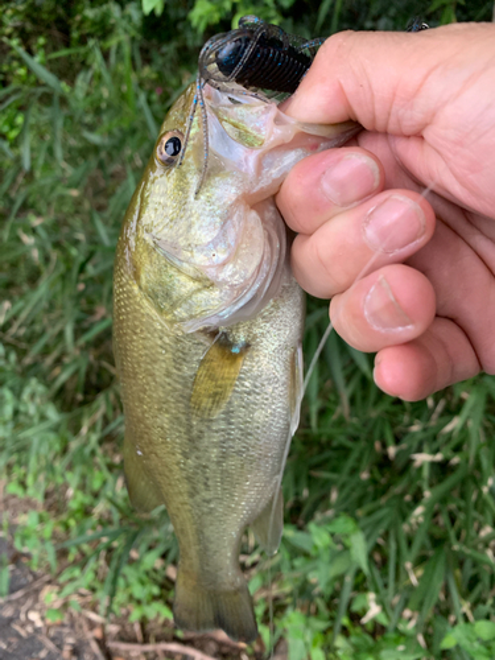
- camera range to the fishing lure seen at (248, 67): 13 cm
- depth reading for the spot at pixel (235, 255): 16 cm
- camera range to the spot at pixel (275, 123): 14 cm
